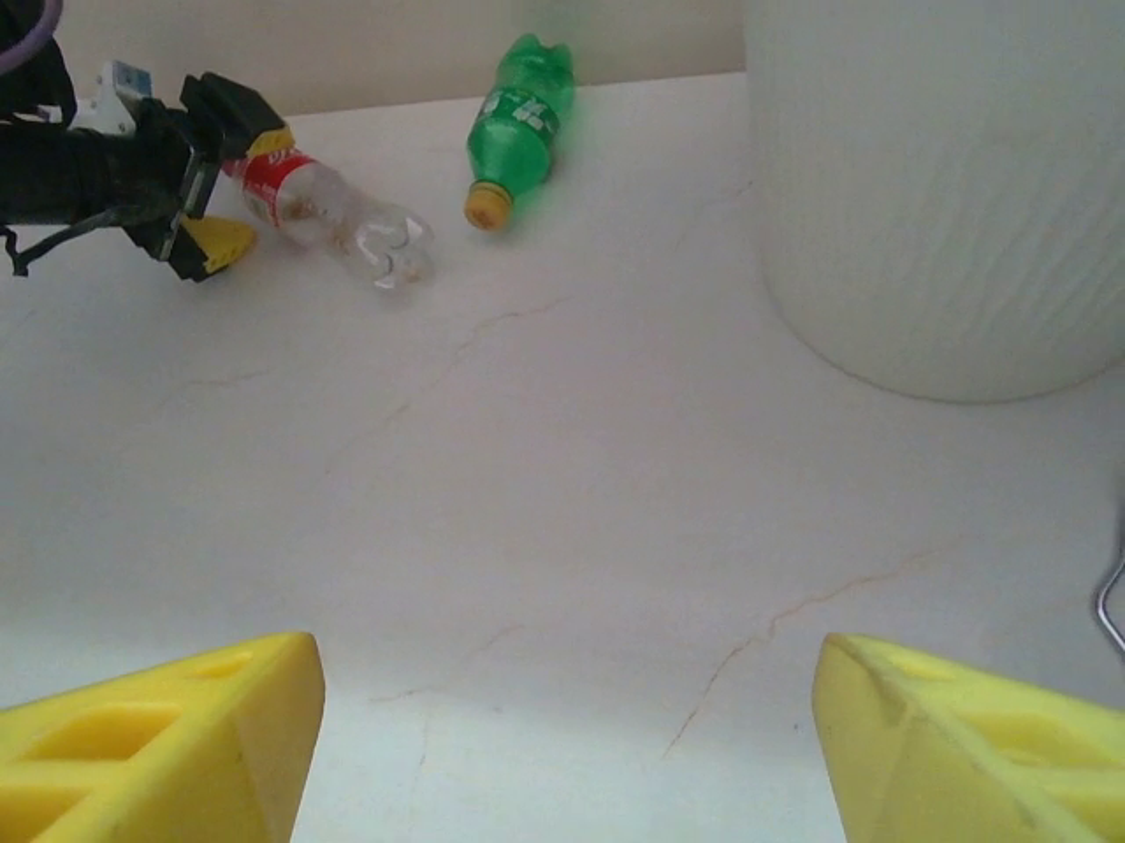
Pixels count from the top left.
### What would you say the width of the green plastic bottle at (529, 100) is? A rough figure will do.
6cm

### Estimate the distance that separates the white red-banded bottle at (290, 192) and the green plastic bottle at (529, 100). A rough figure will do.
19cm

